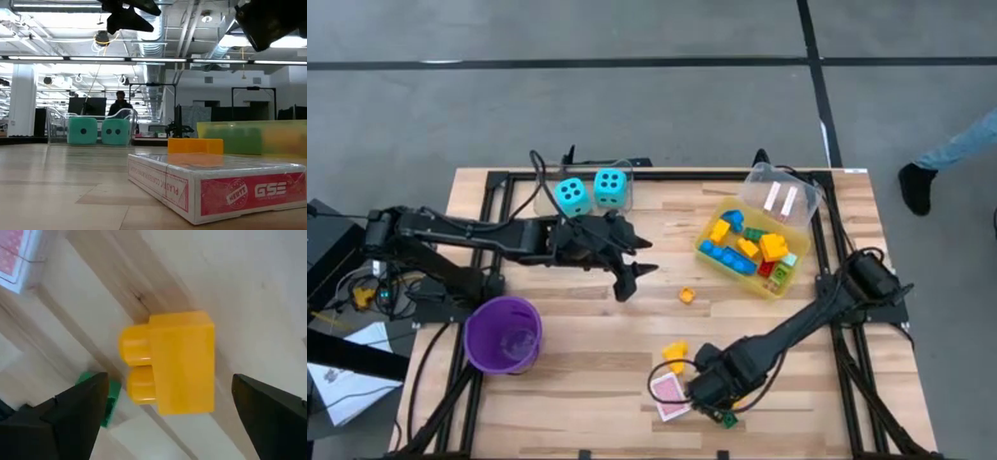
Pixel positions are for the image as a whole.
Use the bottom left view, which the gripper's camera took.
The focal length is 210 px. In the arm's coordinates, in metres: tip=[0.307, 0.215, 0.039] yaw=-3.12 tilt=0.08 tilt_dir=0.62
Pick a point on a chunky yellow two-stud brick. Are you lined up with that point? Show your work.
Chunky yellow two-stud brick: pixel (170, 363)
Going straight down, the gripper lands at: (171, 364)
Offset right in the picture ≈ -0.001 m
Offset up in the picture ≈ 0.000 m
Picture right, in the arm's axes = (cos(yaw), sin(yaw)) = (cos(-3.12), sin(-3.12)) = (-1.000, -0.022)
Picture up, in the arm's axes = (-sin(yaw), cos(yaw)) = (0.022, -1.000)
Move = offset right × picture right + offset up × picture up = -0.001 × (-1.000, -0.022) + 0.000 × (0.022, -1.000) = (0.001, 0.000) m
Target = tip + move = (0.307, 0.215) + (0.001, 0.000) = (0.308, 0.215) m
Length of the move = √(0.001² + 0.000²) = 0.001 m
Lined up (within 0.02 m)? 0.001 < 0.02, so yes
